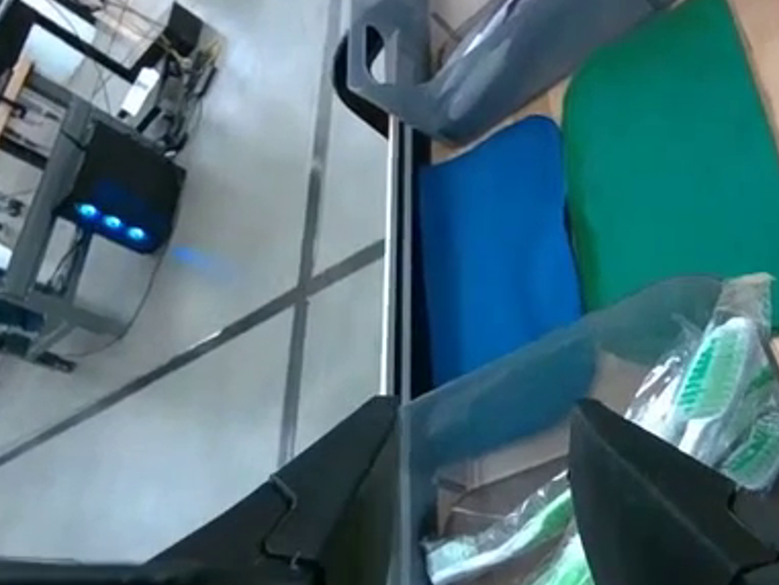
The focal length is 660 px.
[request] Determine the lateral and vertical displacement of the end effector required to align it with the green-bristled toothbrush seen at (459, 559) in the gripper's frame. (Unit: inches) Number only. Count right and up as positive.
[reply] 0.0, -5.9
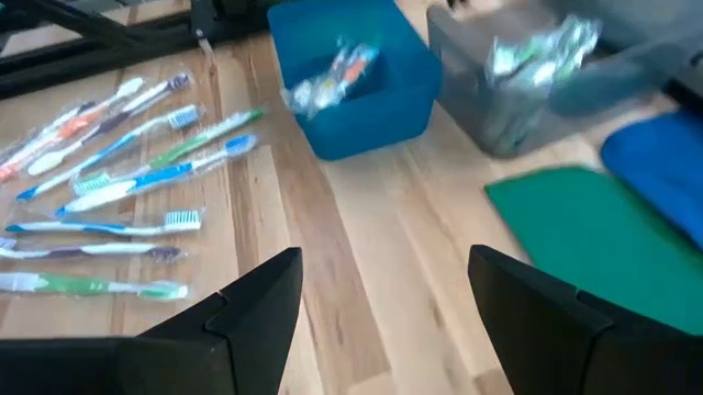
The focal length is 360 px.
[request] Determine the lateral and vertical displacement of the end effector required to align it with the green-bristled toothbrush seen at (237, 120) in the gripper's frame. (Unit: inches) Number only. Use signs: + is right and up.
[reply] -5.4, 0.0
